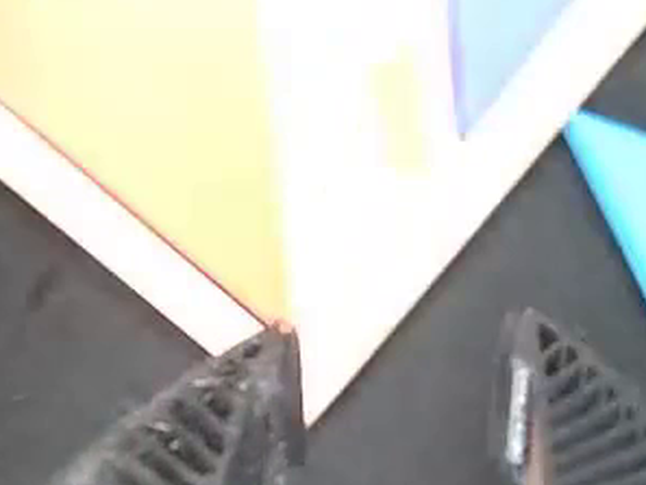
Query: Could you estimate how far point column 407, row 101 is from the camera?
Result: 19.5 cm
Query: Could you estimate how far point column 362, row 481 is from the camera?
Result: 20.0 cm
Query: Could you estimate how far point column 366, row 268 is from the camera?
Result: 19.4 cm
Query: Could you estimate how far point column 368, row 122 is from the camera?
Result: 19.4 cm
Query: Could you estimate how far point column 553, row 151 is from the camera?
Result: 20.1 cm
